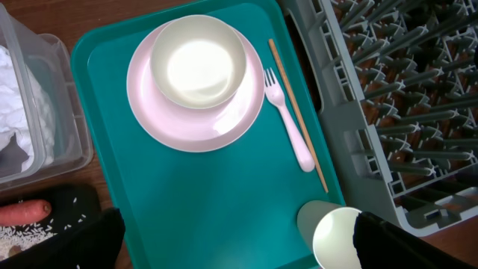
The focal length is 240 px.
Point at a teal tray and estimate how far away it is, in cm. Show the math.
Pixel: (210, 209)
Opposite edges: (105, 174), (313, 109)
Span in the image = sqrt((313 - 105)**2 + (174 - 109)**2) = 218 px
Real span ~ 30.1 cm
Depth = focal length * real span / span in the image = 240 * 30.1 / 218 = 33.1 cm
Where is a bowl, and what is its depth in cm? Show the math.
Pixel: (198, 63)
Opposite edges: (150, 62), (246, 62)
Span in the image = 246 - 150 = 96 px
Real span ~ 12.7 cm
Depth = focal length * real span / span in the image = 240 * 12.7 / 96 = 31.8 cm
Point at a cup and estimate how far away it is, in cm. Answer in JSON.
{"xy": [326, 220], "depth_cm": 27.2}
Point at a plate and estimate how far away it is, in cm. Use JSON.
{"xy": [193, 130], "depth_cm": 34.0}
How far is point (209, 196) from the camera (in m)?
0.344
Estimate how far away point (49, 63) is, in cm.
32.7
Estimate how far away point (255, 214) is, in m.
0.348
